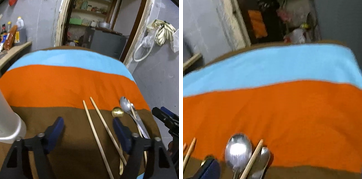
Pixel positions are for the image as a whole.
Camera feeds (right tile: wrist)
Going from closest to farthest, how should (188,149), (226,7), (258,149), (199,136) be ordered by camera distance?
(258,149) → (188,149) → (199,136) → (226,7)

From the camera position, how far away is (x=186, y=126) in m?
0.264

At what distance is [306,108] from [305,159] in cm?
7.8

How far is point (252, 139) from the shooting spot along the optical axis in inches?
7.94

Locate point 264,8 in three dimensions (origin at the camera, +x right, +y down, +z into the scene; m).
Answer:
(-0.087, -0.707, 1.378)

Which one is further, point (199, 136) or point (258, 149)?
point (199, 136)

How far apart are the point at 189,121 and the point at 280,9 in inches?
68.80

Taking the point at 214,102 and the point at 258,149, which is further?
the point at 214,102

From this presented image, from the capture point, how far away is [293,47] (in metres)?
0.396

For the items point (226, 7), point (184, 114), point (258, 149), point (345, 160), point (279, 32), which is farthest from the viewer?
point (279, 32)

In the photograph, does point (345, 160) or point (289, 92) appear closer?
point (345, 160)

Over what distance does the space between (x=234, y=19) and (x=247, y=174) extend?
712 millimetres

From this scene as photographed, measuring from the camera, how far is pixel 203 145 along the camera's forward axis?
0.705ft

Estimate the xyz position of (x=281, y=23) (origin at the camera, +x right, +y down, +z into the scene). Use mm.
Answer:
(79, -644, 1593)

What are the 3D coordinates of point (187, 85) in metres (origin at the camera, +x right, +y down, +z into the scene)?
(-0.220, -0.015, 0.408)

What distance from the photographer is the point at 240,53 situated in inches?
17.86

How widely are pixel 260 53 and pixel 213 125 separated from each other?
0.740ft

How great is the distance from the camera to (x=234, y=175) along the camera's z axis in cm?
15.6

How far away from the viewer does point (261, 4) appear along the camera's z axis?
137.9 cm

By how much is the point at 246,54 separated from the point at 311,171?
1.140ft

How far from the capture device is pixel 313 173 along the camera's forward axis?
0.142 m

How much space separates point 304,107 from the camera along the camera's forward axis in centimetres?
22.5

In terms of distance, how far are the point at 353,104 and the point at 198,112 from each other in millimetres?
255
